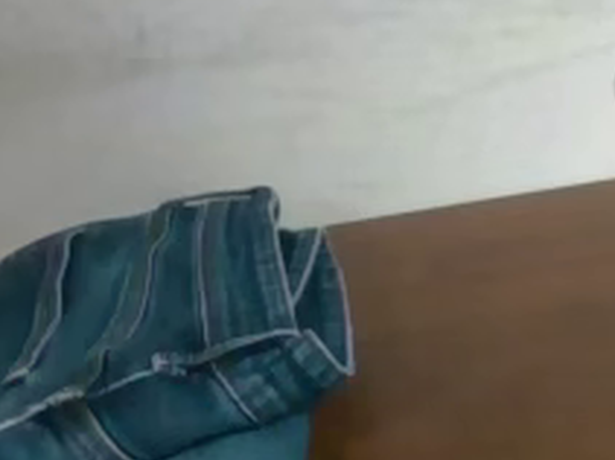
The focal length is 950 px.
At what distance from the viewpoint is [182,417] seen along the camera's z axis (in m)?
0.379

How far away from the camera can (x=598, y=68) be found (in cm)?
59.1

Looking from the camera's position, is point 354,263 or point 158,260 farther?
point 354,263

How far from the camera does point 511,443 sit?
1.291ft

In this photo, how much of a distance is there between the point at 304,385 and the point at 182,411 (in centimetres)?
4.7

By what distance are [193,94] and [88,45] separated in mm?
64

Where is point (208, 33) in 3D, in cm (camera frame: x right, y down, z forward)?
(-5.4, -11.7, 61.0)

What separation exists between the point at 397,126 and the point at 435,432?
0.848ft

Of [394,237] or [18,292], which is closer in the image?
[18,292]

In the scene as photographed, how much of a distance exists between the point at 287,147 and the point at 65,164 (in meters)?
0.136

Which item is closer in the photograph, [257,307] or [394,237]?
[257,307]

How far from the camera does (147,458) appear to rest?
1.231 feet

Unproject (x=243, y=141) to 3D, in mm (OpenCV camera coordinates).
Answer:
(-37, -55, 634)

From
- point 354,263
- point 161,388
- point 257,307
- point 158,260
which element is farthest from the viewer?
point 354,263

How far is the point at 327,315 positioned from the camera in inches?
17.77

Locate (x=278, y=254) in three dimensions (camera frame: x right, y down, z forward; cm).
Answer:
(-1.2, 1.3, 49.6)

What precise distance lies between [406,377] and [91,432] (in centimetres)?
14.8

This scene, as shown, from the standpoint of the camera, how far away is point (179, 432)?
377mm

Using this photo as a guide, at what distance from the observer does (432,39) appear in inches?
23.48

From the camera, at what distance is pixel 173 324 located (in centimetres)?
44.4

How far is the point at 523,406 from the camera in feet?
1.362

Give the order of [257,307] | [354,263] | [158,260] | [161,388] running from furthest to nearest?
[354,263] > [158,260] > [257,307] > [161,388]

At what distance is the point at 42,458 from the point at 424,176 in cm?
32.8
